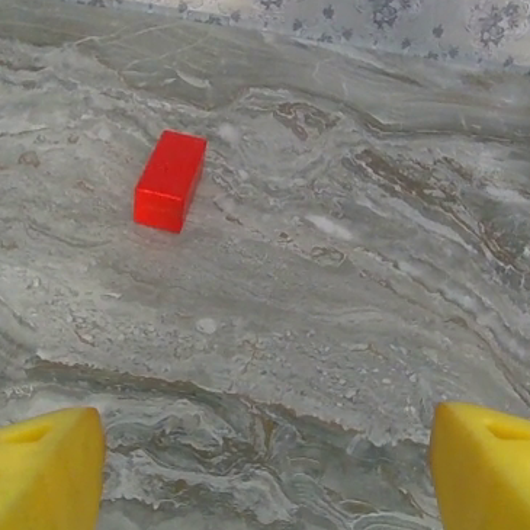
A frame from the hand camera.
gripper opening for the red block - 1.3 inches.
